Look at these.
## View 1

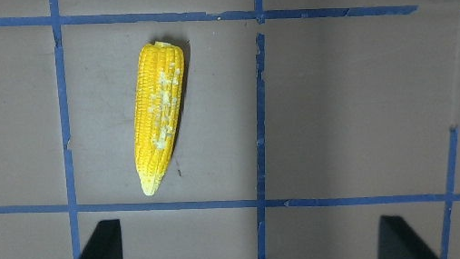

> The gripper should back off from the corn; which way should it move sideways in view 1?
right
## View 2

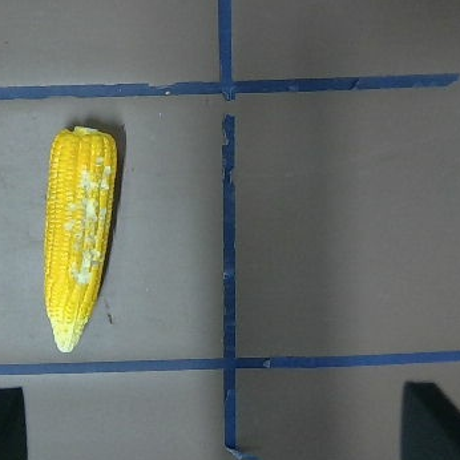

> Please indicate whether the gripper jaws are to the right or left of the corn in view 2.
right
